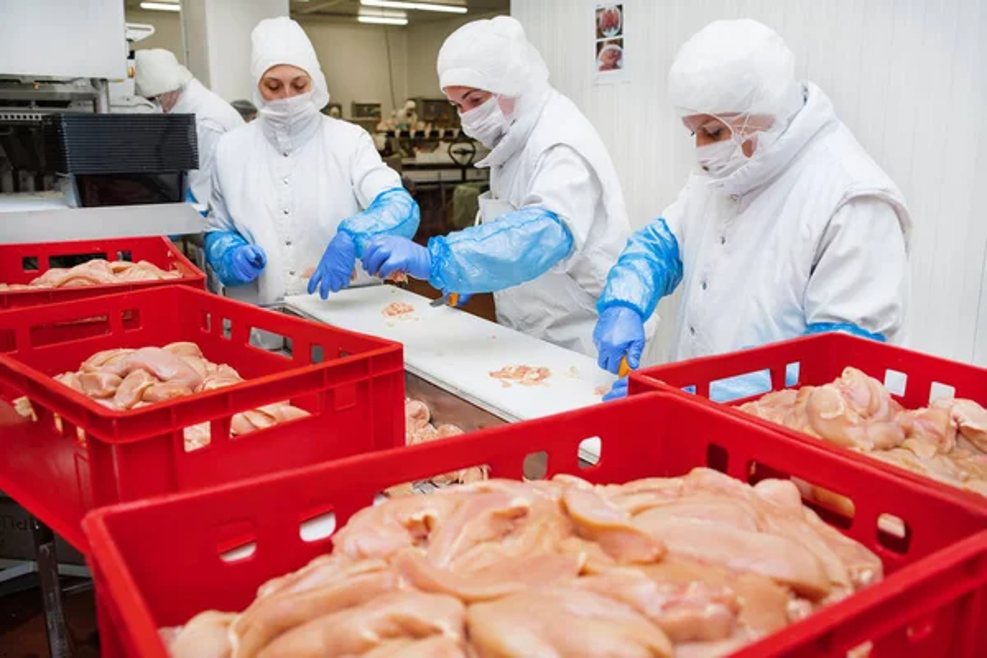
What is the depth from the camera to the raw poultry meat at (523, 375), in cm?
227.5
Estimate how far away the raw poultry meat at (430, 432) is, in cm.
210.0
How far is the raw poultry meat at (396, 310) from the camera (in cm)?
307.2
